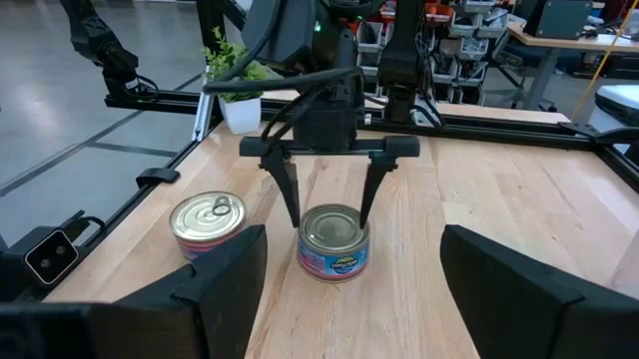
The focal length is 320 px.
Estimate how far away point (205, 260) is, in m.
0.076
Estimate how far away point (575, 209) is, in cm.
44.8
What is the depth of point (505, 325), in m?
0.073
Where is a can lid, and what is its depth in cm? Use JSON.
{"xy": [331, 233], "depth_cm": 34.7}
